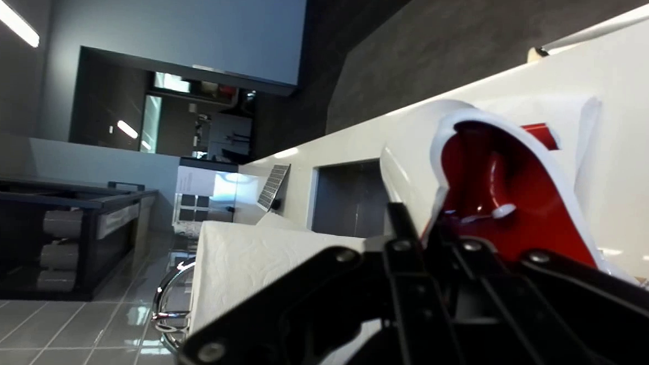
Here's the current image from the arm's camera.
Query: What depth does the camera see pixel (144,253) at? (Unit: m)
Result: ~2.225 m
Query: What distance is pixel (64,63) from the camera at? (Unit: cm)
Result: ~367.7 cm
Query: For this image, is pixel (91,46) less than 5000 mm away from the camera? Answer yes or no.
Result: Yes
